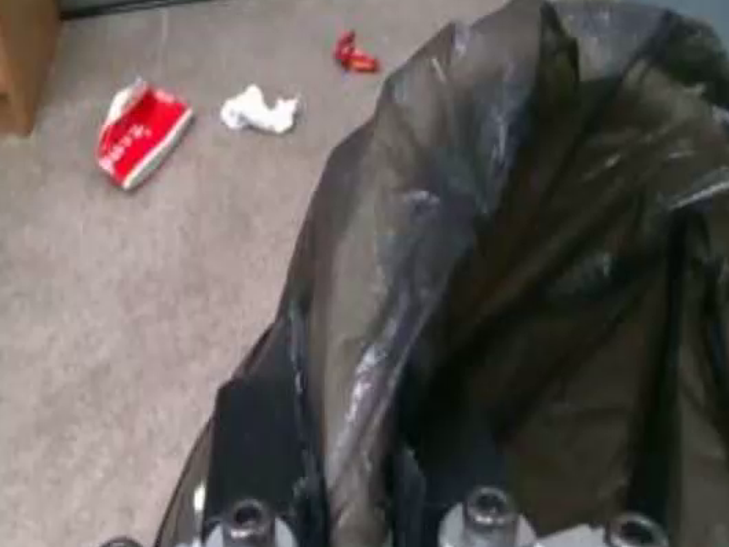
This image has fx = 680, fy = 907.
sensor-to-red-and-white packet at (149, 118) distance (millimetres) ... 964
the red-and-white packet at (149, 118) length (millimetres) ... 146
